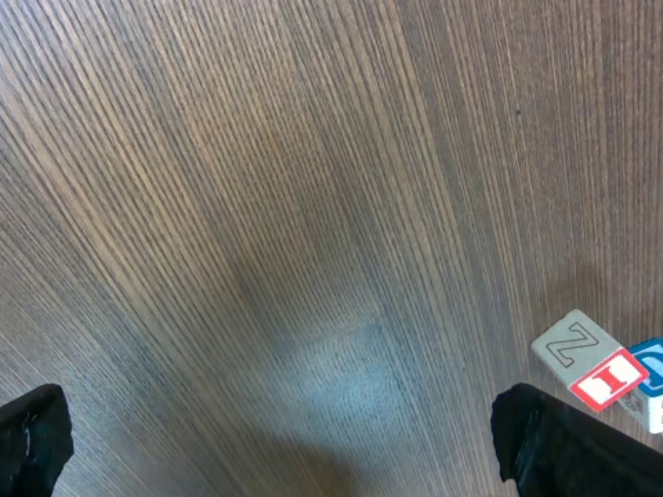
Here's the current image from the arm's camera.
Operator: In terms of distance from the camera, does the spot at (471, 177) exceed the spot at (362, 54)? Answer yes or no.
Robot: yes
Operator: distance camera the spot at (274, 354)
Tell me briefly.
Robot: That's 8.2 inches.
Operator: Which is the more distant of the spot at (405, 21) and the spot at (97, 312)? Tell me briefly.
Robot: the spot at (97, 312)
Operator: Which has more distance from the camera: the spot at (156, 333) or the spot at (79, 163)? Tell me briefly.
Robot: The spot at (156, 333).
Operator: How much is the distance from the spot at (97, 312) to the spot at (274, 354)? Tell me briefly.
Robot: Straight line: 3.1 inches.
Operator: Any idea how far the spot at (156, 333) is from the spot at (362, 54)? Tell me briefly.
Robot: My estimate is 5.5 inches.
